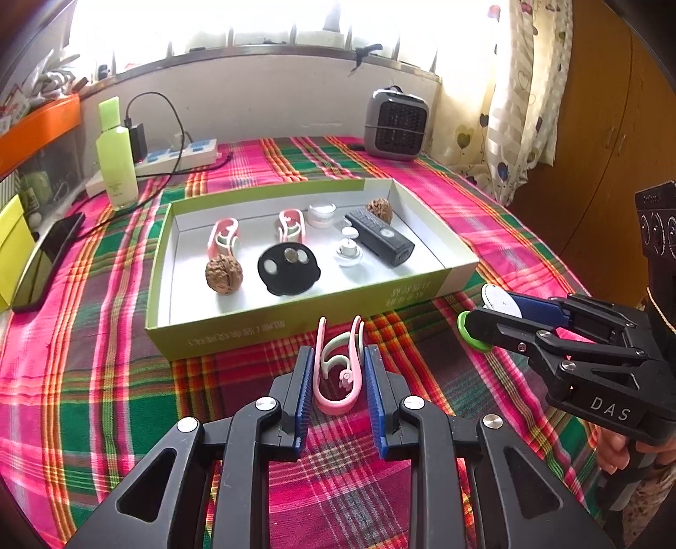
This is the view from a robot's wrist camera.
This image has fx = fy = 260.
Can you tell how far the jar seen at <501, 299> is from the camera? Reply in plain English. The range from the camera to the jar seen at <501, 299> is 13.6 cm.
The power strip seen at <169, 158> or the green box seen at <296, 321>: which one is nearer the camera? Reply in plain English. Of the power strip seen at <169, 158> and the green box seen at <296, 321>, the shallower in depth is the green box.
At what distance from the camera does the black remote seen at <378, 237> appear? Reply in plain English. From the viewpoint of this photo, the black remote seen at <378, 237> is 21.3 cm away.
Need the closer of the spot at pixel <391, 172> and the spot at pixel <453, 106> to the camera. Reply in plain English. Between the spot at pixel <391, 172> and the spot at pixel <453, 106>, the lens is nearest to the spot at pixel <391, 172>.
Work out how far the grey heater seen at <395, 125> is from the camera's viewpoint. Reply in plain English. The estimated depth of the grey heater seen at <395, 125> from the camera is 38.7 cm.
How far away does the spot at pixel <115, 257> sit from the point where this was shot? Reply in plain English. The depth of the spot at pixel <115, 257> is 19.0 cm.
